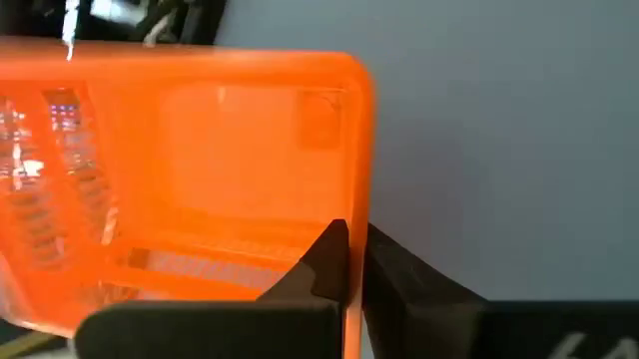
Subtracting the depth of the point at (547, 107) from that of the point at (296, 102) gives 56 mm.
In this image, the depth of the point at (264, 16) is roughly 218 mm.
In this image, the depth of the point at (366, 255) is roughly 83 mm.
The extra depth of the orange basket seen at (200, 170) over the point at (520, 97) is 65 mm.
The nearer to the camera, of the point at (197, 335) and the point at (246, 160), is the point at (197, 335).
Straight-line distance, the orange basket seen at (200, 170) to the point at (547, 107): 155 mm.
